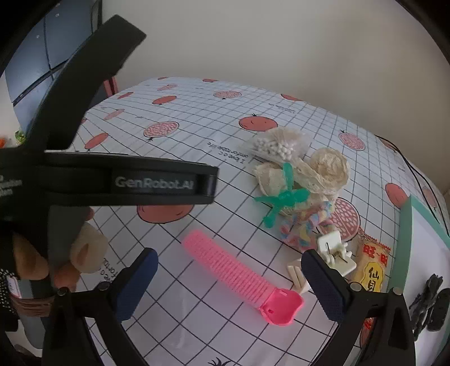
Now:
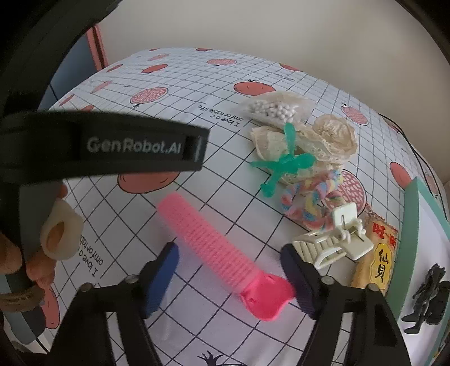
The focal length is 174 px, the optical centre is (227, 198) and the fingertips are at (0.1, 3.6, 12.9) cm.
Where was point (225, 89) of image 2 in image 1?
[231, 125]
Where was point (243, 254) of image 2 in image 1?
[257, 275]
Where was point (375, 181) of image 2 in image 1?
[369, 204]
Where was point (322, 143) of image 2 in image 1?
[316, 179]
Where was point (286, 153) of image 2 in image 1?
[285, 188]
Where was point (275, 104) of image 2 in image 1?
[275, 142]
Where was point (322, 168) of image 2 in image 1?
[317, 199]
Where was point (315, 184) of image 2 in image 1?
[309, 215]
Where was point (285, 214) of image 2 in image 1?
[283, 241]
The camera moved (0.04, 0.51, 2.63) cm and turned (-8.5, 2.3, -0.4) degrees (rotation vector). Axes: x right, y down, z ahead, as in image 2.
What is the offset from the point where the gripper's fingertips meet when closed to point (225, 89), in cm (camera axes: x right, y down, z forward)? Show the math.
Same point in image 1: (231, 125)
Lens distortion: too large to triangulate
Estimated depth ≈ 24.1 cm
Right of the camera ≈ -0.4 cm
Down from the camera ≈ -17.7 cm
From the fingertips = (right, down, depth) - fingertips = (-0.4, -17.7, 24.1) - (0.1, 3.6, 12.9) = (-0.5, -21.3, 11.2) cm
Between the fingers? no
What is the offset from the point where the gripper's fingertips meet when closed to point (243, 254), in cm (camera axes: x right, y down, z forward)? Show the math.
Same point in image 1: (257, 275)
Lens distortion: small
Without the rotation = (257, 275) rotated by (8.5, -2.3, 0.4) degrees = (248, 246)
Disparity in y = 246 - 254 = -8 px, too small to triangulate
Estimated depth ≈ 10.1 cm
Right of the camera ≈ 0.9 cm
Down from the camera ≈ 3.4 cm
From the fingertips = (right, down, depth) - fingertips = (0.9, 3.4, 10.1) - (0.1, 3.6, 12.9) = (0.8, -0.2, -2.8) cm
Between the fingers? maybe
